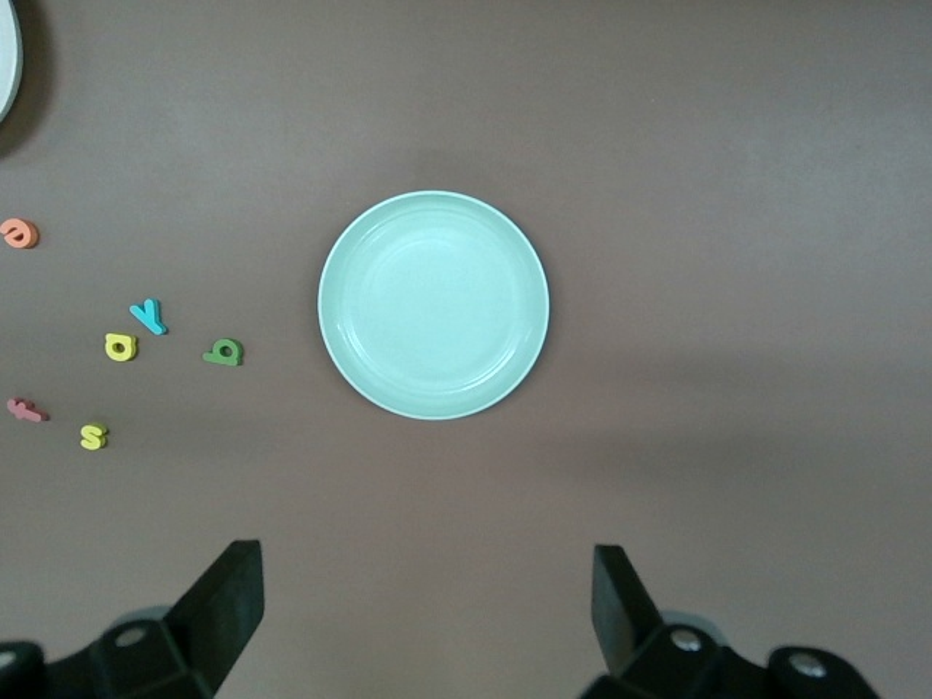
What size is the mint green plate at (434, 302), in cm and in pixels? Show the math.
True size ≈ 19.9 cm
Opposite edges: (318, 305), (548, 305)
Size in the image = 548 - 318 = 230 px
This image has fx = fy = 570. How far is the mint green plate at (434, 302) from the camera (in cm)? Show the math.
Distance = focal length × true size / size in the image = 570 × 19.9 / 230 = 49.3 cm
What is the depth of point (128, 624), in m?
0.110
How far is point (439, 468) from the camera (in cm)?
54.4
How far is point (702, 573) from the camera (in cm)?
56.0
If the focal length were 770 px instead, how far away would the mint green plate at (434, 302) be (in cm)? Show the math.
Distance = focal length × true size / size in the image = 770 × 19.9 / 230 = 66.6 cm
